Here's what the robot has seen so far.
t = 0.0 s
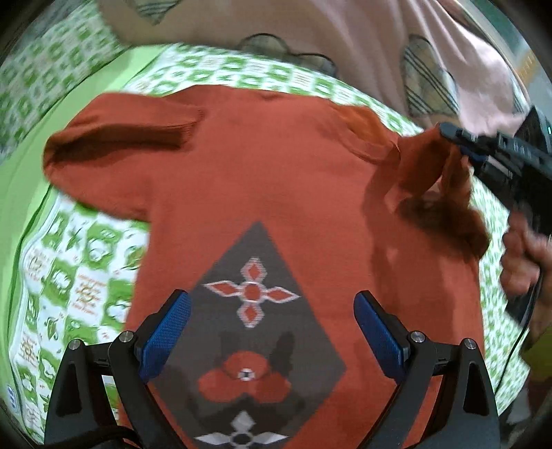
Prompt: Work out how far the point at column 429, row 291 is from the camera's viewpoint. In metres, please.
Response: 0.209m

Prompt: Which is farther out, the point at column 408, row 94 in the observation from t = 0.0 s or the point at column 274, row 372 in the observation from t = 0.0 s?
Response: The point at column 408, row 94 in the observation from t = 0.0 s

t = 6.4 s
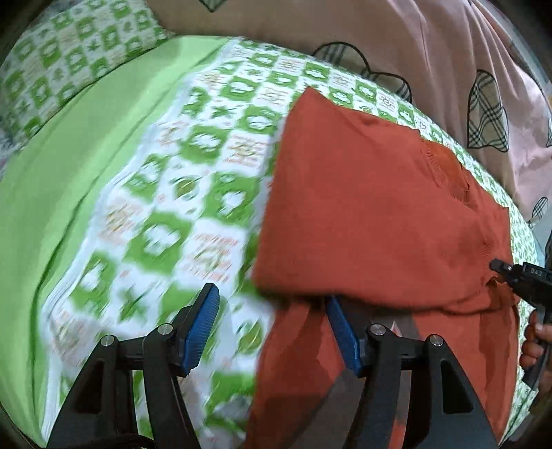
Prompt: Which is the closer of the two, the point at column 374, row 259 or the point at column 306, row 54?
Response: The point at column 374, row 259

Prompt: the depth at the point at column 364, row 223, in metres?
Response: 0.148m

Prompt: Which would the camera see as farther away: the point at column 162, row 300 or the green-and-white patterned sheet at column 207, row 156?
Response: The green-and-white patterned sheet at column 207, row 156

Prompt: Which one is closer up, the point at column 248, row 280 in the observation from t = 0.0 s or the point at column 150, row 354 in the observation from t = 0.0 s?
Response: The point at column 150, row 354 in the observation from t = 0.0 s

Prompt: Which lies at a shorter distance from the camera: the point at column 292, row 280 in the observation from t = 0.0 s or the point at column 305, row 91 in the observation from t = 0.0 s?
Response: The point at column 292, row 280 in the observation from t = 0.0 s

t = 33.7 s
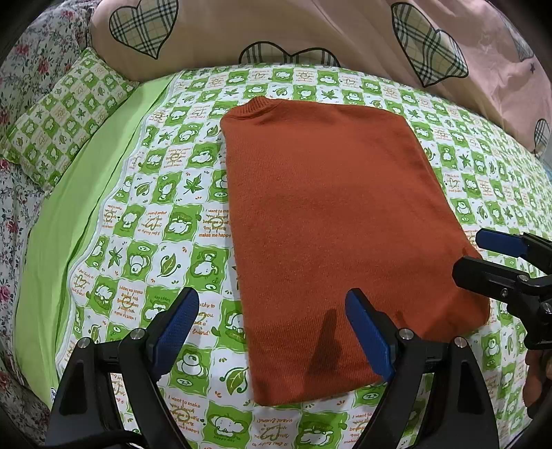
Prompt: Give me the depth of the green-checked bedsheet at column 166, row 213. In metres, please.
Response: 0.224m

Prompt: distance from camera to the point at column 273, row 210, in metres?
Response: 0.171m

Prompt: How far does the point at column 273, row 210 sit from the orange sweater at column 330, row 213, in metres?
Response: 0.047m

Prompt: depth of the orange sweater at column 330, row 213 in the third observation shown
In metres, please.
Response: 0.169m

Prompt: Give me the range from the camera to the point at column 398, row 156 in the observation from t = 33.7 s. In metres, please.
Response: 0.200m

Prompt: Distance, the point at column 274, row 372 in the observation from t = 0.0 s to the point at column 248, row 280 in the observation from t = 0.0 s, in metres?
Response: 0.080m

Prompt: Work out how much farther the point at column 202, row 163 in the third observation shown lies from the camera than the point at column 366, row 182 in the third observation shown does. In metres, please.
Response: 0.064m

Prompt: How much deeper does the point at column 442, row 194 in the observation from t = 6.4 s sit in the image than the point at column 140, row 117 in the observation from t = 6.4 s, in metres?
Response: 0.027m

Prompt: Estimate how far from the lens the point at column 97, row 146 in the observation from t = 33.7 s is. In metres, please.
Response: 0.301m

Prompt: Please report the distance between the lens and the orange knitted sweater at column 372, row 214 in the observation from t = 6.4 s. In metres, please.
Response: 0.155m

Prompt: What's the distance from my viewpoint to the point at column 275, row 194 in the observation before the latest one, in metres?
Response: 0.142m

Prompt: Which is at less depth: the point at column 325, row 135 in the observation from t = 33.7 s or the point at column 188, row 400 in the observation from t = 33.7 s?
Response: The point at column 188, row 400 in the observation from t = 33.7 s

